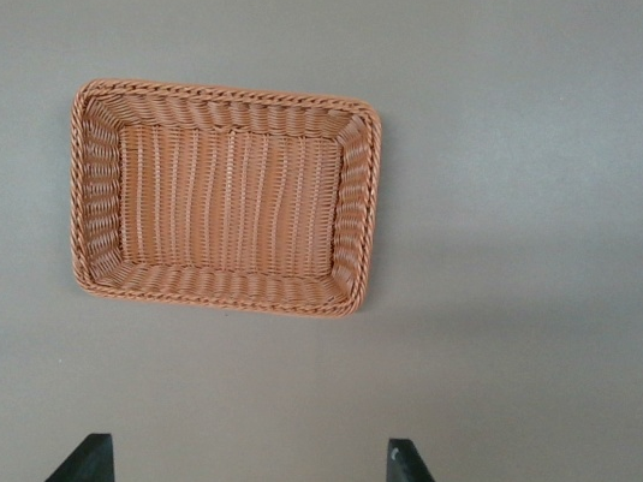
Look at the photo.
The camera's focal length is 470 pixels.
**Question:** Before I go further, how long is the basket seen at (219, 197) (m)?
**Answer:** 0.347 meters

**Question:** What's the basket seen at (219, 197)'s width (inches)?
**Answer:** 9.7 inches

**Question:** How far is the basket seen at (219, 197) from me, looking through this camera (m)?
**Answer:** 0.586 meters

